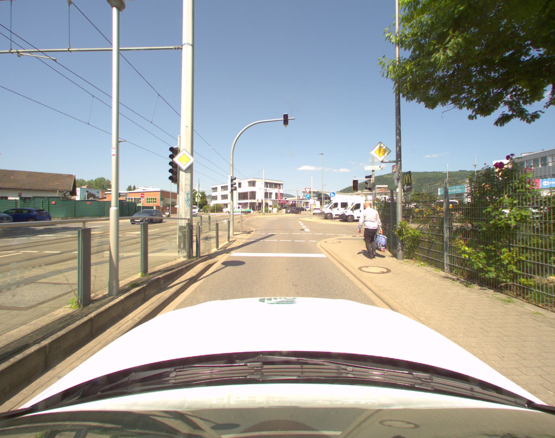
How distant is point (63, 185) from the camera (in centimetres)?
3734

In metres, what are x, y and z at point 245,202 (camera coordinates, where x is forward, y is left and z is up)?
(79.46, 10.77, 5.52)

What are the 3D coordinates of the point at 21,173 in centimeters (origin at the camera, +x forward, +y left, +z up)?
(3726, 4166, 740)

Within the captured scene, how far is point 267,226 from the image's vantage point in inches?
748

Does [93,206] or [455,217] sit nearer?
[455,217]

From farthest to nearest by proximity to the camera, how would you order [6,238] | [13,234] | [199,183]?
1. [199,183]
2. [13,234]
3. [6,238]

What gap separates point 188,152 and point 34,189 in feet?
142

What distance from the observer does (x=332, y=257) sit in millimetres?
7480

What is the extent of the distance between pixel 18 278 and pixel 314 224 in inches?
842

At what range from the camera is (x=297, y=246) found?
972 centimetres

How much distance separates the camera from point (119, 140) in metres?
3.22

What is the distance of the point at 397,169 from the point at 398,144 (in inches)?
29.5

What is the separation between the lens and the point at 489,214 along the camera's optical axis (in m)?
4.04

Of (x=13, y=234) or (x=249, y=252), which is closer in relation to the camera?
(x=249, y=252)

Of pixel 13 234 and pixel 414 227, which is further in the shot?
pixel 13 234

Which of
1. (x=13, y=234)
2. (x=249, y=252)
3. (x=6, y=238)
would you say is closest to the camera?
(x=249, y=252)

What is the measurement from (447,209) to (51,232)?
2066 cm

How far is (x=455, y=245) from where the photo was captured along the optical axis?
14.5ft

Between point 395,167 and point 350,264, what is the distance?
3007 mm

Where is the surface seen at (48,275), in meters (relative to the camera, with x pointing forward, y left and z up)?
(3.85, 3.76, -0.92)

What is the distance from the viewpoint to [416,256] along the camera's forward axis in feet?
21.4

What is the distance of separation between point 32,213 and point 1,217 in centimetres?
251

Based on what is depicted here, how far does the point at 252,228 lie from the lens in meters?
16.3
